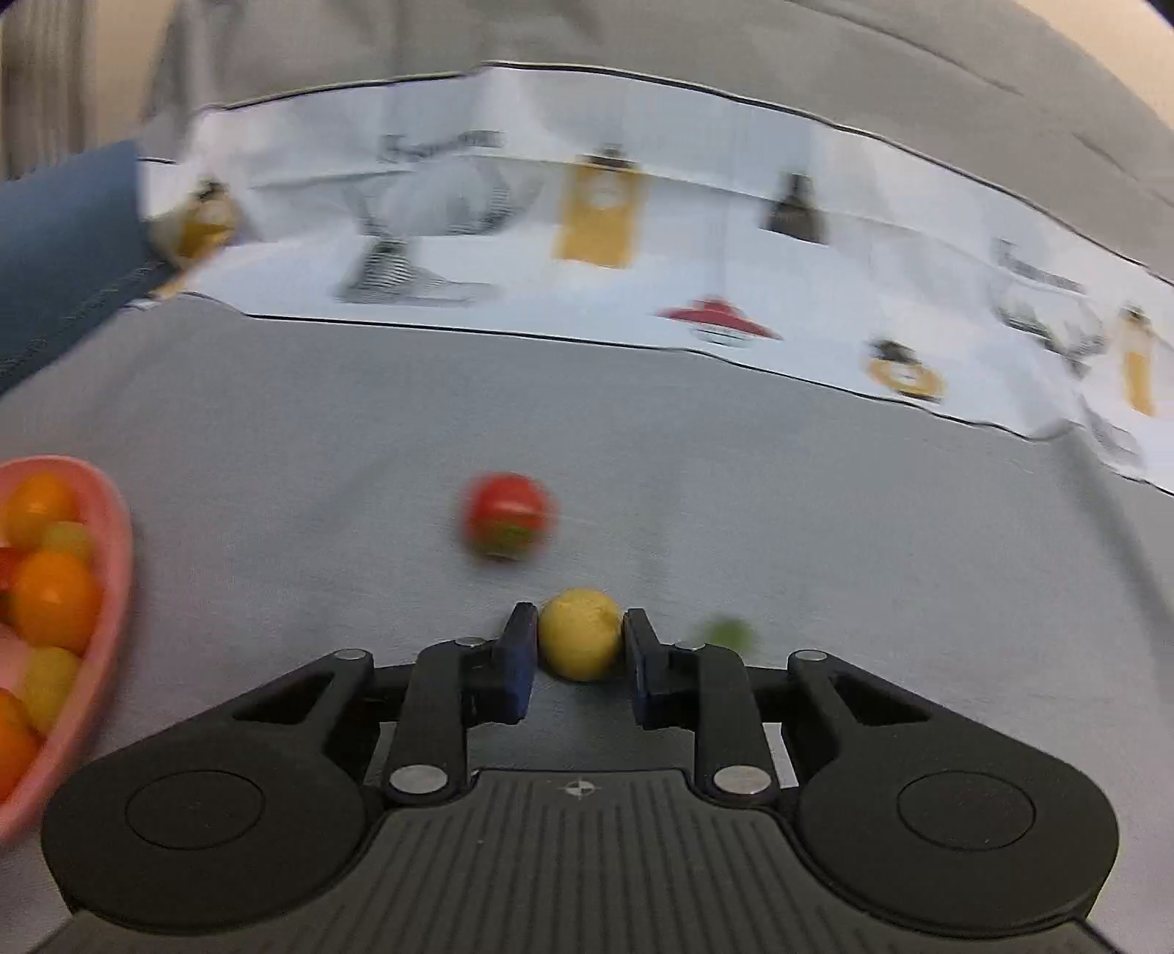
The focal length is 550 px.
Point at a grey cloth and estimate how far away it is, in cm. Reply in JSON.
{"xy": [293, 412], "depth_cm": 24.8}
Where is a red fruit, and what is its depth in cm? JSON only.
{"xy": [507, 523], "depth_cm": 18.0}
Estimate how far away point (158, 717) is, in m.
0.122
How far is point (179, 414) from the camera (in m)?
0.237
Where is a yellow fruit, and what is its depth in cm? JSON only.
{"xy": [580, 643], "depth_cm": 13.2}
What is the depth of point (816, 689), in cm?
7.8
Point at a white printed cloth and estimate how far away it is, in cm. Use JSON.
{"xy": [660, 243], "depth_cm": 41.5}
